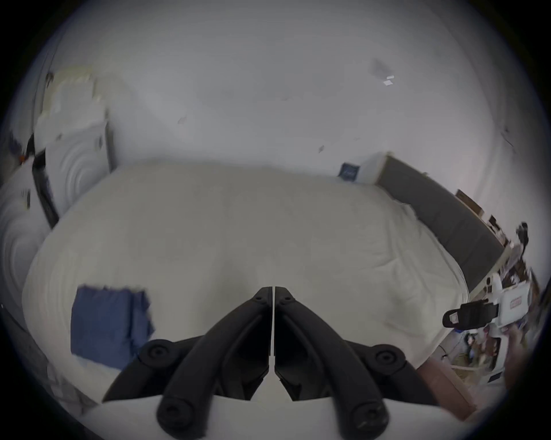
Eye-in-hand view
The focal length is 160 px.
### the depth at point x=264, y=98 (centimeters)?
In this image, the depth of point x=264, y=98 is roughly 81.8 centimeters.

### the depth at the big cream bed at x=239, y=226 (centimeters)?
In this image, the depth of the big cream bed at x=239, y=226 is roughly 50.6 centimeters.

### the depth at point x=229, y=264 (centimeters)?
In this image, the depth of point x=229, y=264 is roughly 38.6 centimeters.

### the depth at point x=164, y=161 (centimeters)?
In this image, the depth of point x=164, y=161 is roughly 80.9 centimeters.

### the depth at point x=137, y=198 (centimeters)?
In this image, the depth of point x=137, y=198 is roughly 48.7 centimeters.

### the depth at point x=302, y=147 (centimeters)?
In this image, the depth of point x=302, y=147 is roughly 106.1 centimeters.

